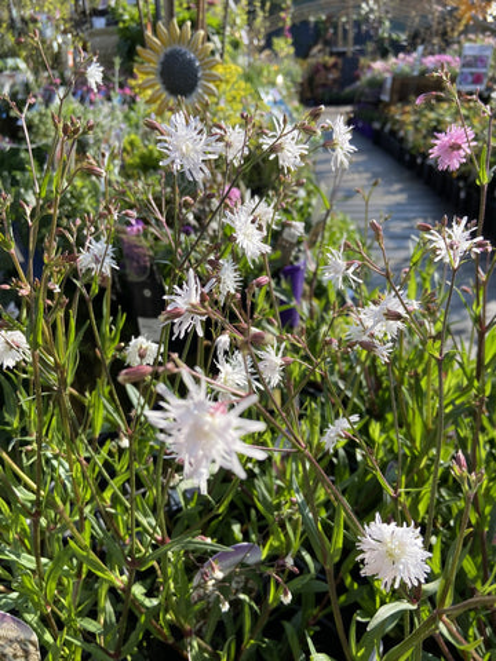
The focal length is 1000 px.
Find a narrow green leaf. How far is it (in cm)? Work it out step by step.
Position in the image: (338, 534)
Endpoints: (335, 563), (339, 506)
Apparent size = sqrt((339 - 335)^2 + (563 - 506)^2) = 57 px
Real size: about 3.6 cm
Distance from the camera = focal length * real size / apparent size = 1000 * 3.6 / 57 = 63.2 cm
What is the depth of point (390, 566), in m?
0.539
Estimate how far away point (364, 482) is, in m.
0.812
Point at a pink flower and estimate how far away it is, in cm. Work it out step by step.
Position in the image: (452, 148)
Endpoints: (438, 168), (467, 128)
Apparent size = sqrt((467 - 438)^2 + (168 - 128)^2) = 49 px
Real size: about 3.3 cm
Distance from the camera = focal length * real size / apparent size = 1000 * 3.3 / 49 = 67.3 cm
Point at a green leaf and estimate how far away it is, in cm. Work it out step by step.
Position in the image: (307, 519)
Endpoints: (292, 477), (321, 561)
Apparent size = sqrt((321 - 292)^2 + (561 - 477)^2) = 89 px
Real size: about 5.5 cm
Distance from the camera = focal length * real size / apparent size = 1000 * 5.5 / 89 = 61.8 cm
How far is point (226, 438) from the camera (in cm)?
41.8
